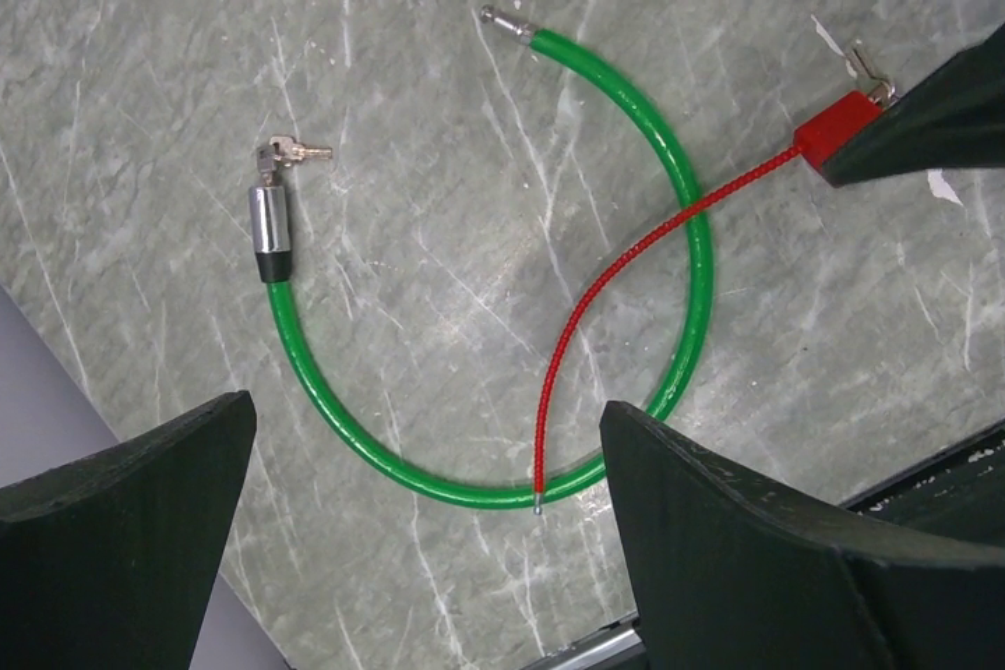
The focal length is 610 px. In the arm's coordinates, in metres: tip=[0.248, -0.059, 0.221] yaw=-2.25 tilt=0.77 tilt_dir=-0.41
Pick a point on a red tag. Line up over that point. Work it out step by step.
Red tag: pixel (835, 124)
Spot straight below the gripper: (535, 316)
Gap right in the image ≈ 0.140 m
Gap up in the image ≈ 0.097 m
Image right, in the arm's axes = (cos(yaw), sin(yaw)) = (cos(-2.25), sin(-2.25)) = (-0.628, -0.778)
Image up, in the arm's axes = (-sin(yaw), cos(yaw)) = (0.778, -0.628)
Move = gap right × image right + gap up × image up = 0.140 × (-0.628, -0.778) + 0.097 × (0.778, -0.628) = (-0.012, -0.170) m
New position = tip + move = (0.248, -0.059) + (-0.012, -0.170) = (0.236, -0.229) m
Distance to move = √((-0.012)² + (-0.170)²) = 0.170 m
Lined up before moving (within 0.02 m)? 0.170 ≥ 0.02, so no
